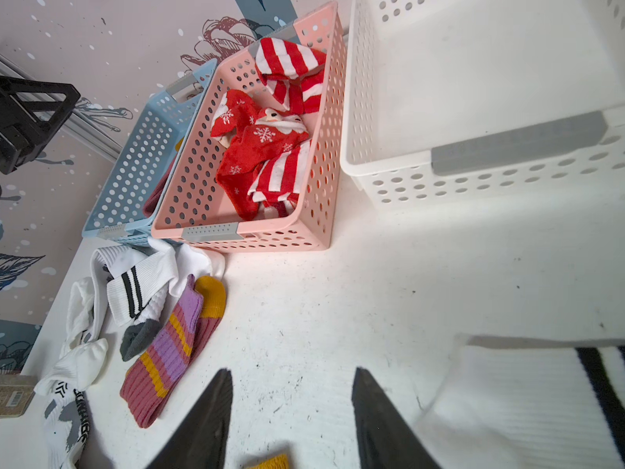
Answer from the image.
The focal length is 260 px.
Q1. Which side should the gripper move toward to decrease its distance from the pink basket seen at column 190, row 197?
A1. Left.

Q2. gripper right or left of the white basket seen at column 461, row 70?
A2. Left.

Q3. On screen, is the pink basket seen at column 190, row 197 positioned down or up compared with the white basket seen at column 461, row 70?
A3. Down.

